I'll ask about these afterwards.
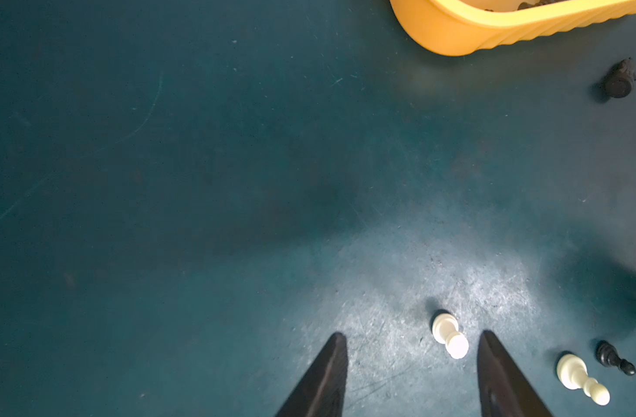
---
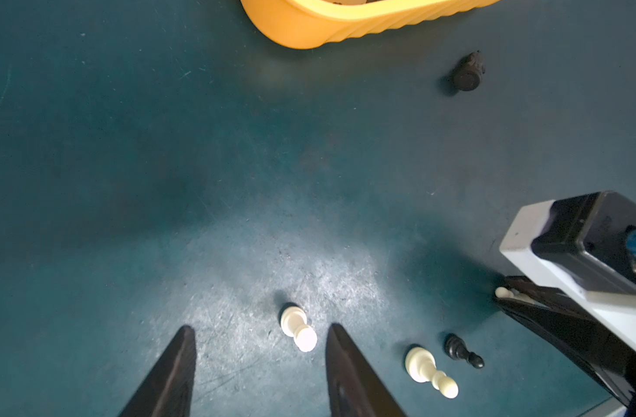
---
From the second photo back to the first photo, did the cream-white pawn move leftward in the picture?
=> No.
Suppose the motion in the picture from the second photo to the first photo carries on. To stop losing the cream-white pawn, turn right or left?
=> Right.
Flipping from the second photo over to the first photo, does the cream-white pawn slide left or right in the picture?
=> Right.
